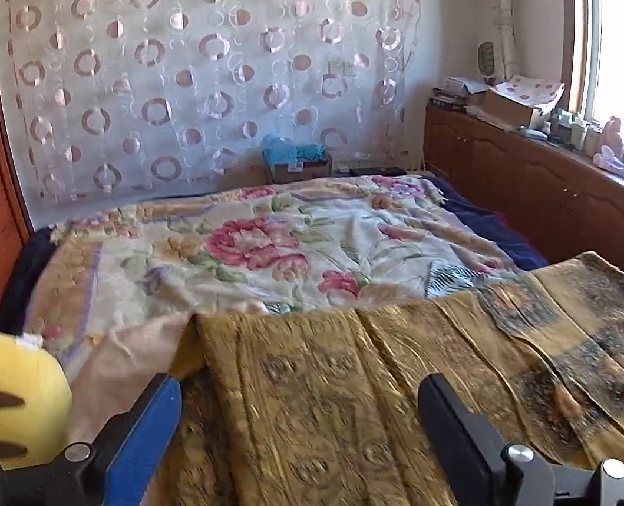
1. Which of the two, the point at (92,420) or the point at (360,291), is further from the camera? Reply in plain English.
Between the point at (92,420) and the point at (360,291), the one lying at greater depth is the point at (360,291).
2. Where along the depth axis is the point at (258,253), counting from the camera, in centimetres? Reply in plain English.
The depth of the point at (258,253) is 92.8 cm.
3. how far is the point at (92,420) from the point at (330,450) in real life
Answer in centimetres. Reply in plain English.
Taking depth into account, the point at (330,450) and the point at (92,420) are 16.1 cm apart.
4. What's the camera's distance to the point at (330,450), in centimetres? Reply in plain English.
The point at (330,450) sits 19.3 cm from the camera.
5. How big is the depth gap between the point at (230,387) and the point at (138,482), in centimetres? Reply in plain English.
The depth gap between the point at (138,482) and the farther point at (230,387) is 13.6 cm.
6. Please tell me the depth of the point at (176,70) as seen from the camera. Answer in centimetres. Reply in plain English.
In camera coordinates, the point at (176,70) has a depth of 152.7 cm.
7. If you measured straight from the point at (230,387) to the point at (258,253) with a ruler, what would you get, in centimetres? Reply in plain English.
distance from the point at (230,387) to the point at (258,253) is roughly 73.3 cm
